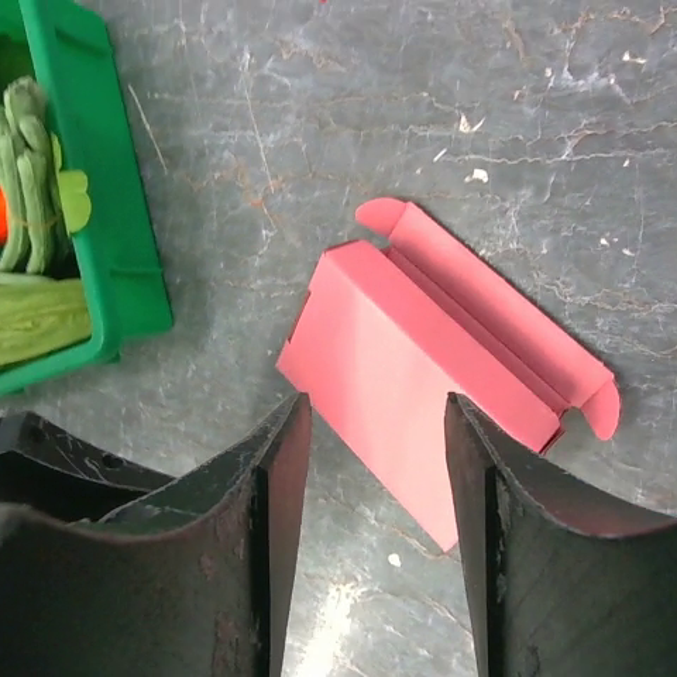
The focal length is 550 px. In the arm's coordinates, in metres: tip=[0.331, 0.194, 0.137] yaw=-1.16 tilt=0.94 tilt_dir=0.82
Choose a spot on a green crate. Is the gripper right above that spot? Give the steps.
Green crate: at (71, 50)
Where the gripper would land: (475, 375)
Gap right in the picture ≈ -0.254 m
Gap up in the picture ≈ 0.187 m
Picture right, in the arm's axes = (cos(yaw), sin(yaw)) = (cos(-1.16), sin(-1.16)) = (0.399, -0.917)
Picture up, in the arm's axes = (-sin(yaw), cos(yaw)) = (0.917, 0.399)
Move = gap right × picture right + gap up × picture up = -0.254 × (0.399, -0.917) + 0.187 × (0.917, 0.399) = (0.070, 0.308) m
New position = tip + move = (0.331, 0.194) + (0.070, 0.308) = (0.401, 0.502) m
Distance to move = √(0.070² + 0.308²) = 0.316 m
Lined up (within 0.02 m)? 0.316 ≥ 0.02, so no
